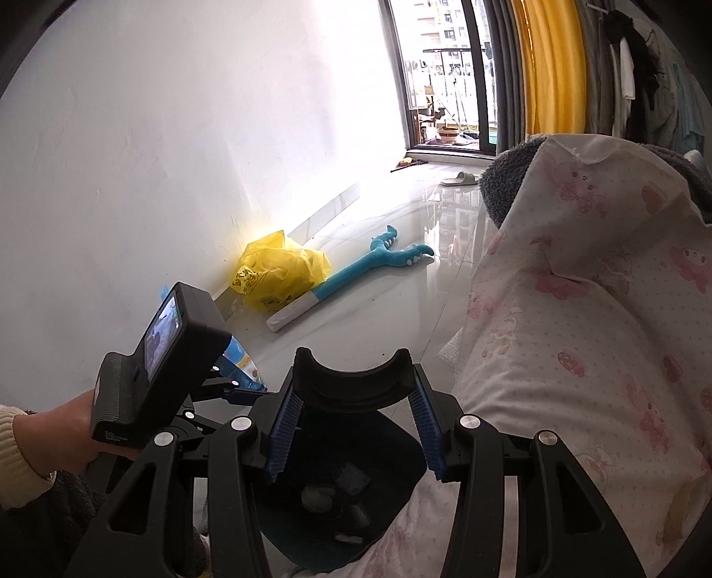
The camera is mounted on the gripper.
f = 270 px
How much is the distance from the surface at <172, 420> to the surface at <558, 424>?
0.254 m
Can you see whether the surface at <369, 73> or the surface at <304, 360> is farther from the camera?
the surface at <369, 73>
Which of the surface at <437, 125> and the surface at <393, 134> is at the greater distance from the camera?
the surface at <437, 125>
Any idea how far the surface at <304, 360> is from the surface at <437, 125>?
3.109 m
I'd like to know how much farther the surface at <298, 331> is than the surface at <172, 420> from where the camera is.
0.717 m
